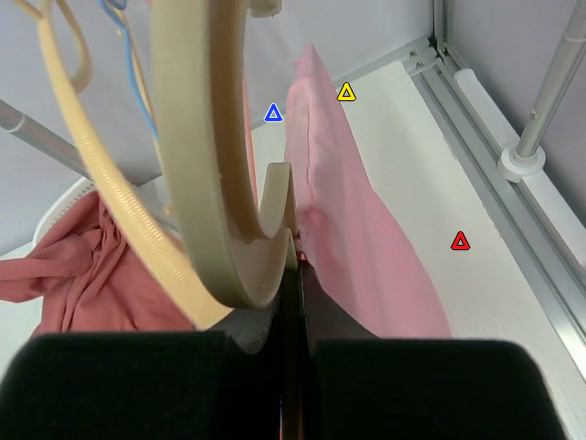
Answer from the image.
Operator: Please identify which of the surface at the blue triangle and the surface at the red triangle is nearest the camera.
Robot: The surface at the red triangle.
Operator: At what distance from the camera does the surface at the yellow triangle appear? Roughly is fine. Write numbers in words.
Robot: Six hundred seventy-one millimetres.
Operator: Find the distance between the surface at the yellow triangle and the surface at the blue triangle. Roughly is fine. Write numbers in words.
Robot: One hundred fifty-one millimetres.
